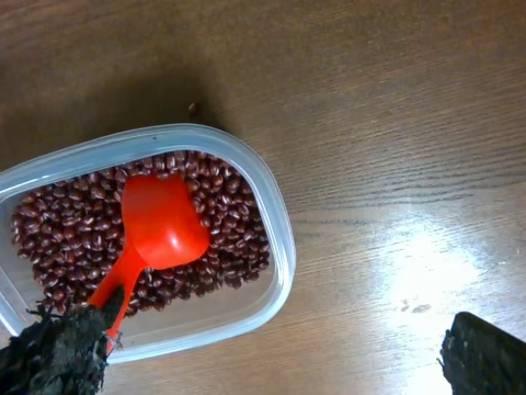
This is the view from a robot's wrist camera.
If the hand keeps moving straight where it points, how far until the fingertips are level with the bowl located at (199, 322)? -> 8.5 cm.
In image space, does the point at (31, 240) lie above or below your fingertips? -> Above.
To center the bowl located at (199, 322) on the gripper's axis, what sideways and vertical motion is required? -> Left: 4.7 cm, down: 8.1 cm.
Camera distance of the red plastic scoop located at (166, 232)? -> 18.2 cm.
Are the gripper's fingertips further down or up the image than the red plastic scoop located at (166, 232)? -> Down.
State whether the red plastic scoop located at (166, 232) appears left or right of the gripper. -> Left.
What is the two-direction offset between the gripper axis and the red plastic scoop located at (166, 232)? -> Left: 5.9 cm, down: 2.1 cm.
